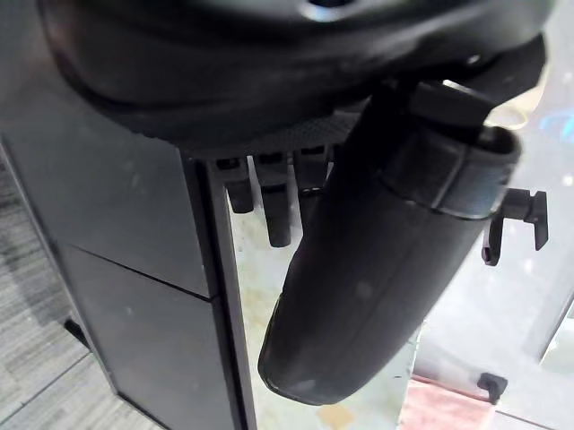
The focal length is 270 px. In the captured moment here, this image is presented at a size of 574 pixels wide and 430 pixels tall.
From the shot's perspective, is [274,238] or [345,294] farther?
[274,238]

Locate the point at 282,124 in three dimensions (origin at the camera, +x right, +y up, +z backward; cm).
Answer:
(-0.4, 2.4, -6.4)

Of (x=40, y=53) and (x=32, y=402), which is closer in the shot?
(x=40, y=53)

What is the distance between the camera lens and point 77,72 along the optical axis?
0.05 meters

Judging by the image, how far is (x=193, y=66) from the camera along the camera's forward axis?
4.6cm

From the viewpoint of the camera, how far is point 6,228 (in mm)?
588

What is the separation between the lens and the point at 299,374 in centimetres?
7.2

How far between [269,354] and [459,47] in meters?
0.08

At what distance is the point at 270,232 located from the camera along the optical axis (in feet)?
0.56

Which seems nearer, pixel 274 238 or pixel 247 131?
pixel 247 131

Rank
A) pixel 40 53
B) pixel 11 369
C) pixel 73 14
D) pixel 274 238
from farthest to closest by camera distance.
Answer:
pixel 11 369 → pixel 40 53 → pixel 274 238 → pixel 73 14

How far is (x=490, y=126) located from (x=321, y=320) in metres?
0.05

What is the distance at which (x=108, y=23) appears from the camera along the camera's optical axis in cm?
4.2

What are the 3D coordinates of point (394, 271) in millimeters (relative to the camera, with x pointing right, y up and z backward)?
(20, -10, -58)

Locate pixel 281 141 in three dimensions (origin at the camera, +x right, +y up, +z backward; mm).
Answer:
(-6, 25, -79)

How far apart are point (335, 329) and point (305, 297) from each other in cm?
1.1

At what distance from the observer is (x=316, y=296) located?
6.3 centimetres

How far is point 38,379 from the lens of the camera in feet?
2.29

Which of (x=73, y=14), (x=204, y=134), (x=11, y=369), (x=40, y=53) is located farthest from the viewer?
(x=11, y=369)

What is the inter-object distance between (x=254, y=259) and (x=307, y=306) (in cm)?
15.9

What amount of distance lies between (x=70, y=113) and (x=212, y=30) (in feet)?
0.95

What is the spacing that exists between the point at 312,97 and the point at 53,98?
313 millimetres

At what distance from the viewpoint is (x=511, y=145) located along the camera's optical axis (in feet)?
0.15
